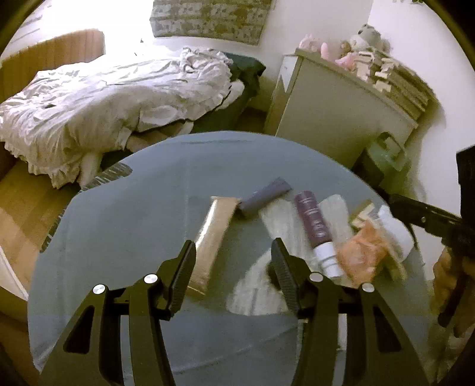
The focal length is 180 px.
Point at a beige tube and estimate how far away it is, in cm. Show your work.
Position in the image: (210, 236)
Edges: (196, 238), (219, 247)
Apparent span = sqrt((219 - 196)**2 + (247 - 238)**2) = 25 px
Actual span ~ 2.1 cm
Distance from the camera = focal length * actual span / apparent span = 180 * 2.1 / 25 = 15.1 cm
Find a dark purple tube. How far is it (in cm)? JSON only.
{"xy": [317, 231], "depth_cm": 17.8}
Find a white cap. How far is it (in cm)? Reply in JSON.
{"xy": [325, 252], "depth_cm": 16.3}
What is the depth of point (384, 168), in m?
0.445
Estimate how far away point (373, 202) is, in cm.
27.1
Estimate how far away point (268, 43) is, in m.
1.216
